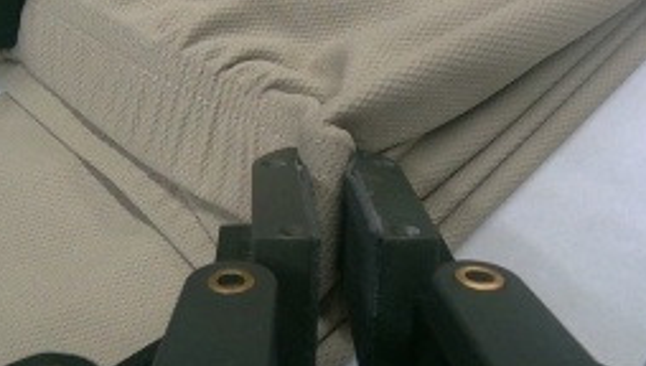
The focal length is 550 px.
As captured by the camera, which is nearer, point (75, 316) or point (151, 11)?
point (75, 316)

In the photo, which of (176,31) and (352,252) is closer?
(352,252)

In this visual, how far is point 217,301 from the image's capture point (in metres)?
0.07

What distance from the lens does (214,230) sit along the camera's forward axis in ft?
0.37

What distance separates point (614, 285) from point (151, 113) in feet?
0.34

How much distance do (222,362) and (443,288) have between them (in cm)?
3.0

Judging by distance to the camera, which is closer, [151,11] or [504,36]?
[504,36]

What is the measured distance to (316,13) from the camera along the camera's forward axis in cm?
13.3

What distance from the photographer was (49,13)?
0.466ft

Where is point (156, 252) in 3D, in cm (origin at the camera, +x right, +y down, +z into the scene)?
(-3.6, 1.5, 11.6)

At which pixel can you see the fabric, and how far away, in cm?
(405, 19), 12.3 cm

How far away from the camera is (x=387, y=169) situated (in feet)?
0.32

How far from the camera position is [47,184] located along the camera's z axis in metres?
0.13

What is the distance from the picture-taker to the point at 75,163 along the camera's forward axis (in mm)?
137

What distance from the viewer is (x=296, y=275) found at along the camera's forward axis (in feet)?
0.25

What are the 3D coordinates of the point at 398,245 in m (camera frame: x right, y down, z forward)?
(0.010, 0.008, 0.075)

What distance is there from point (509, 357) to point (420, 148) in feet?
0.20

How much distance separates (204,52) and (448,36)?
51 mm
